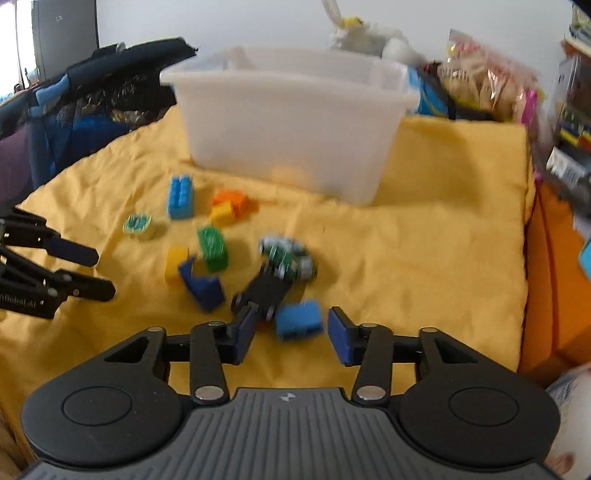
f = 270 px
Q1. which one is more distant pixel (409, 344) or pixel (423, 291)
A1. Pixel (423, 291).

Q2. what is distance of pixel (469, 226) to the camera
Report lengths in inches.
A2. 10.6 inches.

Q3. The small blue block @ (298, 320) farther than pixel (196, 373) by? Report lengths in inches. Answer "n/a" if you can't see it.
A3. 4.5 inches.

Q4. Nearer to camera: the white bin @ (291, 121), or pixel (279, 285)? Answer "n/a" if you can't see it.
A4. Pixel (279, 285).

